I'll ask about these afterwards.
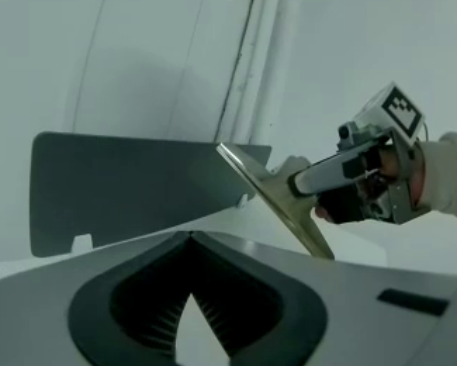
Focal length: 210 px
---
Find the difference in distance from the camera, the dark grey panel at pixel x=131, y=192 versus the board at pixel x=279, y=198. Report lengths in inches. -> 7.2 inches
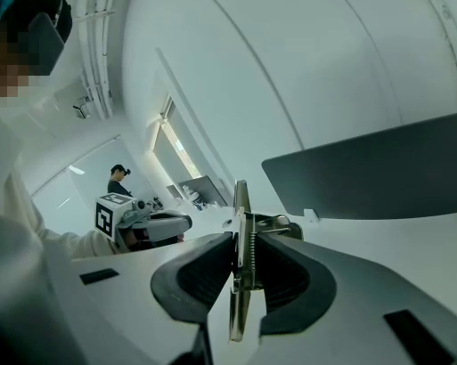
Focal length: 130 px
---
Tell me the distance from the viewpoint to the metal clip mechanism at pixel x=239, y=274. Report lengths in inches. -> 3.8 inches
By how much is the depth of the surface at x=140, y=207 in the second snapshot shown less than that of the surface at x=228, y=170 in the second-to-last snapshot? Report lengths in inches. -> 16.1 inches
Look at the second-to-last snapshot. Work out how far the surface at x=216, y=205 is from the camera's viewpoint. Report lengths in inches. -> 28.2 inches
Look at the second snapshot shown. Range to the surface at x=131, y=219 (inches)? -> 8.9 inches
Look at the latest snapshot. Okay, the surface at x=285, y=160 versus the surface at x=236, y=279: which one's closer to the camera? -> the surface at x=236, y=279
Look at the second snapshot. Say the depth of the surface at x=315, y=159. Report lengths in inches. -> 11.3 inches
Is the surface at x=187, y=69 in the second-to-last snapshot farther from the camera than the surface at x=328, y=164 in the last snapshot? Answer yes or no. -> yes
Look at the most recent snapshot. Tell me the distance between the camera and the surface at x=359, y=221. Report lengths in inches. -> 11.2 inches
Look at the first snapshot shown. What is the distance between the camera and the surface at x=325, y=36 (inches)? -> 28.5 inches
